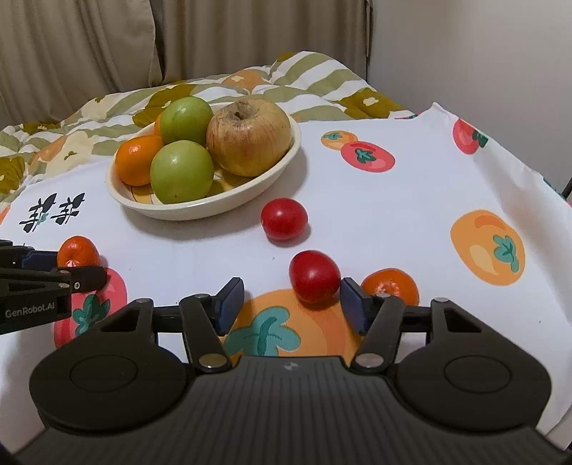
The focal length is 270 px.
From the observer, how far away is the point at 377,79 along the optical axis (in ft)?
3.783

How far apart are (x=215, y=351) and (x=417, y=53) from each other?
1148 mm

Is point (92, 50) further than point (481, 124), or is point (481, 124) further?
point (92, 50)

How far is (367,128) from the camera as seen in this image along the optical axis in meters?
0.322

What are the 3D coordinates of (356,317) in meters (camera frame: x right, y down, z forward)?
(0.028, 0.041, 0.106)

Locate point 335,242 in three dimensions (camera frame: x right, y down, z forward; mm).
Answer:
(34, 16, 194)

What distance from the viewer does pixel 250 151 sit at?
0.198m

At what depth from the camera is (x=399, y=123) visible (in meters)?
0.337

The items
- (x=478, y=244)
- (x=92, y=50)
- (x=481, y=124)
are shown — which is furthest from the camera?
(x=92, y=50)

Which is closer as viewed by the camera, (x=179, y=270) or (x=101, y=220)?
(x=179, y=270)

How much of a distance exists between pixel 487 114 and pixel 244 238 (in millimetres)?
824

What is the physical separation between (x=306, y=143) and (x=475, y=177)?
0.203 meters

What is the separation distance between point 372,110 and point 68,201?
2.539ft

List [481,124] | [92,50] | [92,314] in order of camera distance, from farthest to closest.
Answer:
1. [92,50]
2. [481,124]
3. [92,314]

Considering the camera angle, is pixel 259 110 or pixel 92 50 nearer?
pixel 259 110

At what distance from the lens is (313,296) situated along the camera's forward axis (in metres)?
0.148

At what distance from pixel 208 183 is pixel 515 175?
0.290 m

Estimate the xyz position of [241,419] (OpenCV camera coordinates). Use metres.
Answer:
(-0.009, 0.037, 0.039)

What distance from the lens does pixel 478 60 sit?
0.545 metres

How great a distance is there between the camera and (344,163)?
265mm

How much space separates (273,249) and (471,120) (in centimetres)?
84.6

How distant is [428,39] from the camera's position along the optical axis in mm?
717

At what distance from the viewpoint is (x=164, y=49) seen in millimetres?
919
